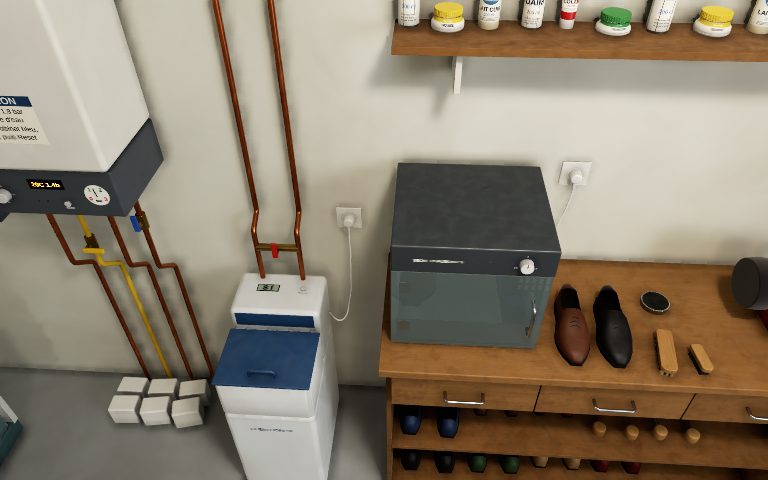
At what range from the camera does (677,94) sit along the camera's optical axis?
1.53 m

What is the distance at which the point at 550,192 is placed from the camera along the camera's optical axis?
176.4 cm

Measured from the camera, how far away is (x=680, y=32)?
135.8 centimetres

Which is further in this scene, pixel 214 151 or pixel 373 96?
pixel 214 151

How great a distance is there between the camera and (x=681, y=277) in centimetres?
186.3

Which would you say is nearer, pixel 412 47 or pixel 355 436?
pixel 412 47

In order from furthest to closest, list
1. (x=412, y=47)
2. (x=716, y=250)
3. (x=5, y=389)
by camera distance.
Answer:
(x=5, y=389) > (x=716, y=250) > (x=412, y=47)

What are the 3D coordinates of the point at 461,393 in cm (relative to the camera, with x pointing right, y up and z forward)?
(22.8, -45.2, 167.4)

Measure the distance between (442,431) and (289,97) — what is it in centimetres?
119.3

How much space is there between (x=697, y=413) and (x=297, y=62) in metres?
1.52

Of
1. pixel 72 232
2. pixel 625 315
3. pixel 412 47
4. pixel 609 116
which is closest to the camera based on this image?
pixel 412 47

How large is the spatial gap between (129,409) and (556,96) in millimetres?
2000

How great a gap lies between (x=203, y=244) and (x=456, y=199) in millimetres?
962

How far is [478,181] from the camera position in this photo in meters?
1.61

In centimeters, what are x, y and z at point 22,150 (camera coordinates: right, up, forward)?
(-90.6, 22.4, 142.5)

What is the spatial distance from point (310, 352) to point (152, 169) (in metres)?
0.74

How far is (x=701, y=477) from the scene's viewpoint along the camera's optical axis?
2.11 meters

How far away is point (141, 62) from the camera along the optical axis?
1.57m

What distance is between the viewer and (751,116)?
5.102ft

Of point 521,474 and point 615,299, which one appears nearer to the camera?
point 615,299

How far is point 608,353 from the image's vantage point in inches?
63.07

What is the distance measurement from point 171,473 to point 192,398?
29.0cm

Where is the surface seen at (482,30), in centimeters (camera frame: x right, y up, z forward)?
(23.9, 50.8, 137.9)
